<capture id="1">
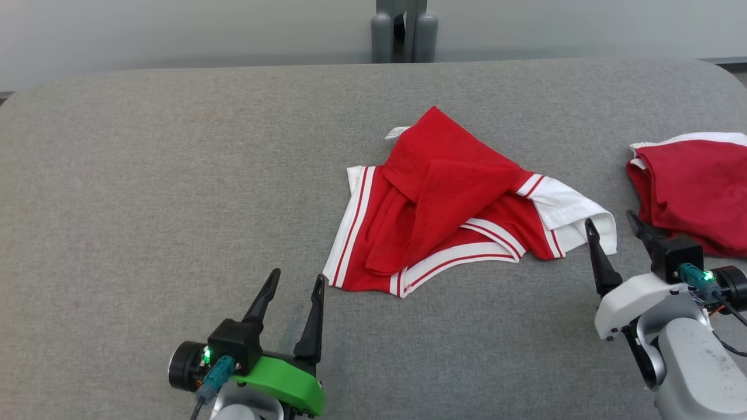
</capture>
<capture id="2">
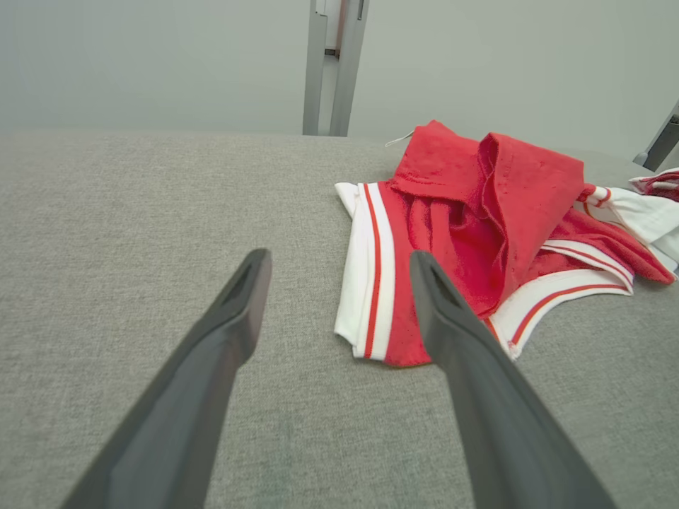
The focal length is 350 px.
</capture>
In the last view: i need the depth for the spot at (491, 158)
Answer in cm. 24.6 cm
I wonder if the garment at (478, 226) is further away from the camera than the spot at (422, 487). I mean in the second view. Yes
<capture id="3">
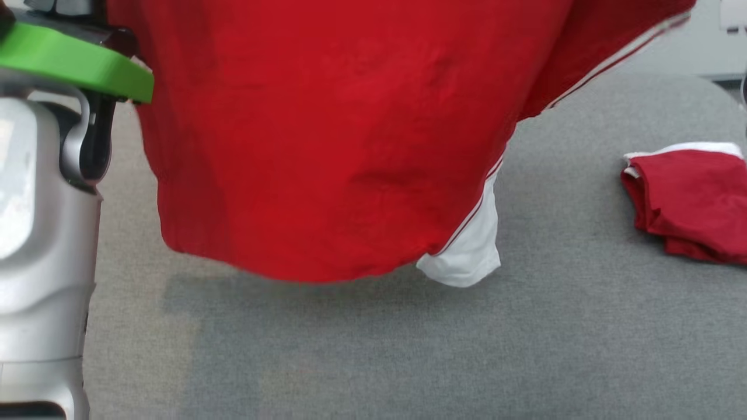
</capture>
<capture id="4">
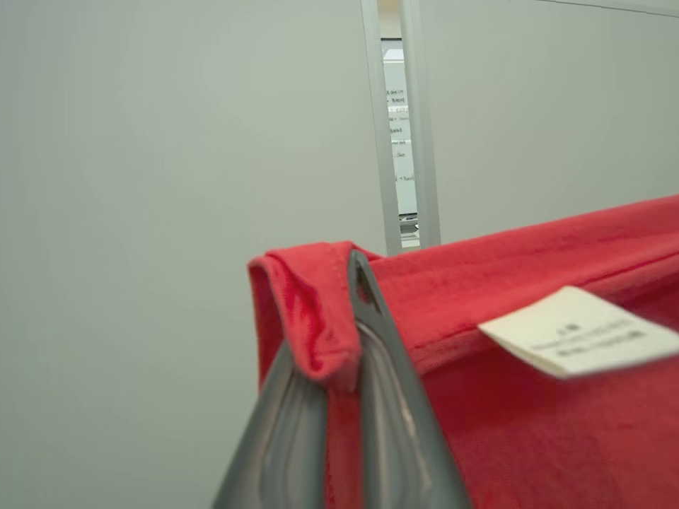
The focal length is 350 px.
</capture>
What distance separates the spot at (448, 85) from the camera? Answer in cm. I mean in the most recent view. 64.2 cm
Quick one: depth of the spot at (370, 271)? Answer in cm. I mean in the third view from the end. 21.0 cm
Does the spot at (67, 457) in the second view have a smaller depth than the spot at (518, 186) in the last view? Yes
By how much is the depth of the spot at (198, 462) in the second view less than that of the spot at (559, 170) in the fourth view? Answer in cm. 63.9 cm
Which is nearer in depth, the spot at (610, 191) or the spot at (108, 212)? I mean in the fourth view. The spot at (108, 212)
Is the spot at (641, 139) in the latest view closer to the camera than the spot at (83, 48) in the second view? No
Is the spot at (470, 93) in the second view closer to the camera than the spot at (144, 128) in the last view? No
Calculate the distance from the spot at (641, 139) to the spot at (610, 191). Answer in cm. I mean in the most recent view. 14.3 cm
